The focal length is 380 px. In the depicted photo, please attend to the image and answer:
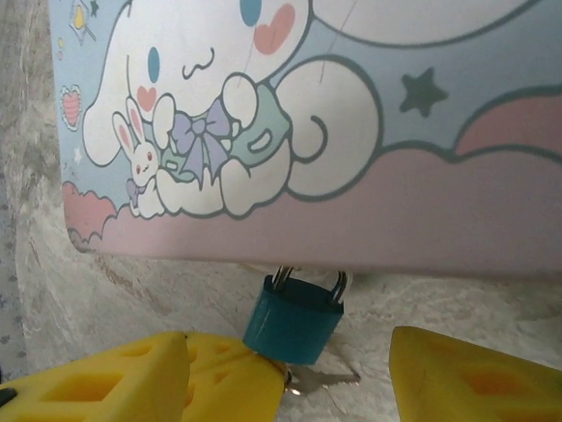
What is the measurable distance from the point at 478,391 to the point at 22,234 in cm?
56.8

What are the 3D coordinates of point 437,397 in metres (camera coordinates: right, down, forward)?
(0.028, 0.033, 0.067)

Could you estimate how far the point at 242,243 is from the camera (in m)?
0.070

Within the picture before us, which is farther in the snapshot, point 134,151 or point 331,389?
point 331,389

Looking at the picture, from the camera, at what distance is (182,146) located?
0.268 feet

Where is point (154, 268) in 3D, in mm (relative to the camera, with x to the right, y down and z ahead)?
(-83, 38, 250)

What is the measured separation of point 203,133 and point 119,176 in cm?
4.0

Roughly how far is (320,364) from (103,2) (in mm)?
147

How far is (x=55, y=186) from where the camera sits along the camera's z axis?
1.280ft

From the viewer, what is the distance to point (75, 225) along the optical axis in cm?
12.8

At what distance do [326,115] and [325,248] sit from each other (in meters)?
0.020

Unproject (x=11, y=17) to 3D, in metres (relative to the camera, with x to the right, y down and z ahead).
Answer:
(-0.345, -0.247, 0.479)

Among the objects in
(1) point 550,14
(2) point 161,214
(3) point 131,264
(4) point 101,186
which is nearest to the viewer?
(1) point 550,14

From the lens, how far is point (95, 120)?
0.368 feet

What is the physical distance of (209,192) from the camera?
76mm

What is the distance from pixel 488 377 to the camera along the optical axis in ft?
0.236

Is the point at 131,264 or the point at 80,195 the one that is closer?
the point at 80,195

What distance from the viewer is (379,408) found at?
0.450 feet

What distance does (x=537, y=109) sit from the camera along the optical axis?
0.122 feet

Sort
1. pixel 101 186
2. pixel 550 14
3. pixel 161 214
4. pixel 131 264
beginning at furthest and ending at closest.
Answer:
pixel 131 264 → pixel 101 186 → pixel 161 214 → pixel 550 14

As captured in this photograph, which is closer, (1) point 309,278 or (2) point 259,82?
(2) point 259,82

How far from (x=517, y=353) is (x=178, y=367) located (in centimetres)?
9.2

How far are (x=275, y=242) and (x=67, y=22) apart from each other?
11.1cm
